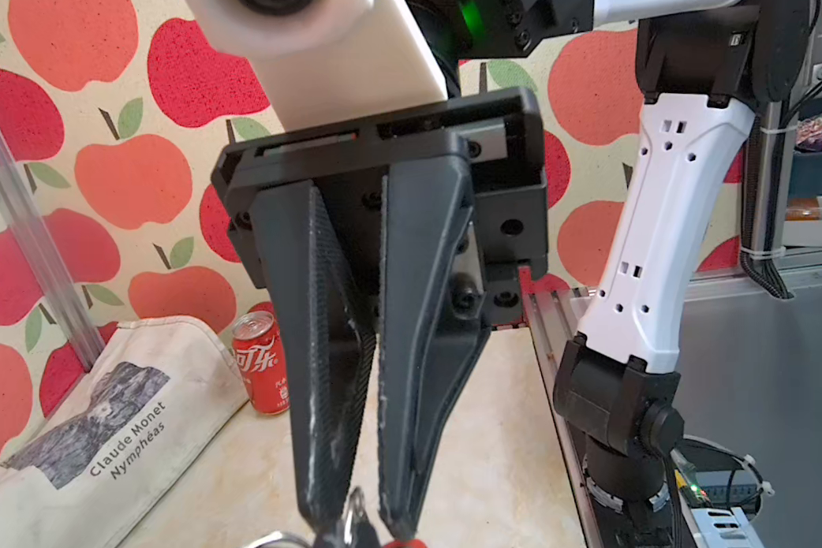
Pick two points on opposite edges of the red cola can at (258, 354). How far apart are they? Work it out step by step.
Physical size ~ 12.6 cm
Edge pixels: (249, 312), (272, 415)
Size in pixels = sqrt((272 - 249)**2 + (415 - 312)**2) = 106 px
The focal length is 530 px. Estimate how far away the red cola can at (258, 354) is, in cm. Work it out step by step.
Distance from the camera = focal length * physical size / size in pixels = 530 * 12.6 / 106 = 63.0 cm
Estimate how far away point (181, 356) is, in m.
0.699
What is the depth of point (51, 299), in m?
0.874
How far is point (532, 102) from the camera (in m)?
0.147
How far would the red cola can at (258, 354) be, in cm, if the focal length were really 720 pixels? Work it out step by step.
Distance from the camera = focal length * physical size / size in pixels = 720 * 12.6 / 106 = 85.6 cm
